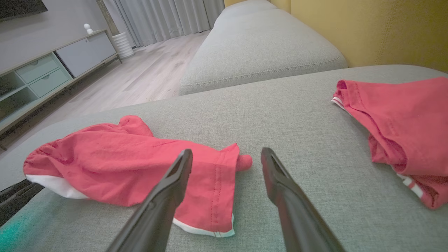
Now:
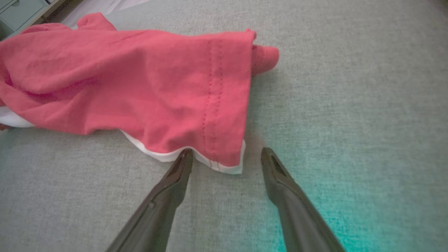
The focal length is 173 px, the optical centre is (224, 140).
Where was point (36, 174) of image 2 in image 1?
[83, 235]
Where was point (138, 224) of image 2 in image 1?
on the gripper
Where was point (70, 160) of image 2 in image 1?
[113, 224]
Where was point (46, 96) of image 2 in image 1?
[101, 178]
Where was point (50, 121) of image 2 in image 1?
[104, 196]
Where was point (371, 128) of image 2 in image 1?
hidden
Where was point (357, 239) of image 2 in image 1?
out of view
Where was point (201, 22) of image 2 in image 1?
[206, 128]
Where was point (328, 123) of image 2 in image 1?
hidden
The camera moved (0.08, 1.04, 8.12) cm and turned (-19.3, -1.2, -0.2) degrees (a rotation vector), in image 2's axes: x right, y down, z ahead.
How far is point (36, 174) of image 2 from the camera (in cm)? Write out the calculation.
Same point in image 1: (83, 235)
Lens distortion: too large to triangulate
Depth by eye ~ 13.8 cm
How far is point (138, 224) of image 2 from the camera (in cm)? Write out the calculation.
Same point in image 1: it moves with the camera, so can't triangulate
Depth by eye ~ 6.2 cm
